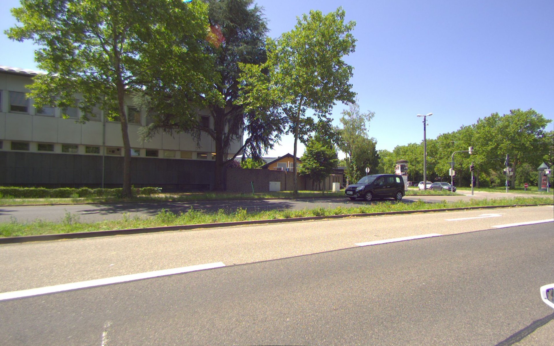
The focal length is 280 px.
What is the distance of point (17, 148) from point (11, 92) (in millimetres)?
3866

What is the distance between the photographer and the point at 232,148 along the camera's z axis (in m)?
28.8

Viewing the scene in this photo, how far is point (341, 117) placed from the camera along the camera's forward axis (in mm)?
43749

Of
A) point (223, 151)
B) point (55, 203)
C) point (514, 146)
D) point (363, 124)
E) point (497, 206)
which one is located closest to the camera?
point (55, 203)

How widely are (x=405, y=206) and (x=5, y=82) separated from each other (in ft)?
90.7

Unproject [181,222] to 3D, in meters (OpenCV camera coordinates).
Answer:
(-2.78, 1.28, 8.07)

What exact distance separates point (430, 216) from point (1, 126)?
27.7 m

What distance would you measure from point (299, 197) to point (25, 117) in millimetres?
20886

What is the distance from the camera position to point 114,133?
23.7 metres

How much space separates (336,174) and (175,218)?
42.3 metres

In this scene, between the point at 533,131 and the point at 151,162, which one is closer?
the point at 151,162

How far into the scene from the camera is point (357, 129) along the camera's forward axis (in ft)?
145

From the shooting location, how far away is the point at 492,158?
203 ft

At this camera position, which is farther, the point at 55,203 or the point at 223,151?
the point at 223,151

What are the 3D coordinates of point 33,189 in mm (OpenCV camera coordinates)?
(-15294, 842, 17669)

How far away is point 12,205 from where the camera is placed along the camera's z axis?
1218 centimetres

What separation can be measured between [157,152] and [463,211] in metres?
23.7

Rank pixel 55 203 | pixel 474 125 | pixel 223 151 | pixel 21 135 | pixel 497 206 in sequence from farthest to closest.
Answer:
pixel 474 125 → pixel 223 151 → pixel 21 135 → pixel 497 206 → pixel 55 203

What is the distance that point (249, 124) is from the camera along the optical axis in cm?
2526

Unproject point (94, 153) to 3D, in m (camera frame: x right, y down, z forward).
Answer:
(-15.31, -1.69, 23.51)

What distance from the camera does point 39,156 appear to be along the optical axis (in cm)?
2170

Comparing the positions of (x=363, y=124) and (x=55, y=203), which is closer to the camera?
(x=55, y=203)

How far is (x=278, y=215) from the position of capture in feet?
31.8
